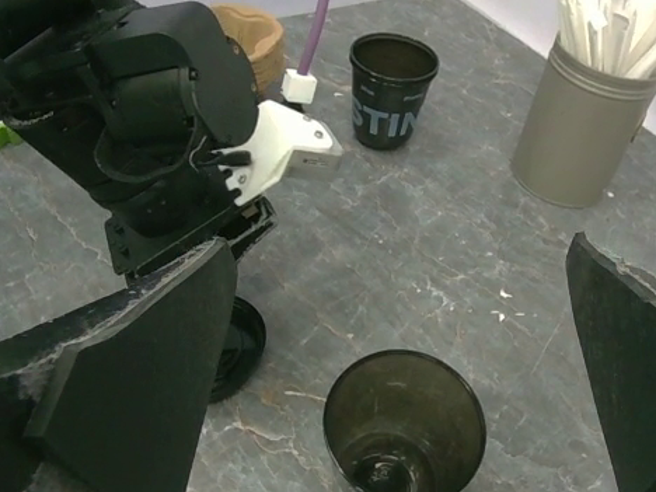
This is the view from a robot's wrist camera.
**Can I get the width of the black cup at (x=402, y=83)? Use mm.**
Roughly 71 mm.

**How much distance separates the camera from the black cup at (x=402, y=83)? Use mm.**
Depth: 568 mm.

**Next: overall length of the black cup at (x=402, y=83). Use mm.**
Estimated 118 mm.

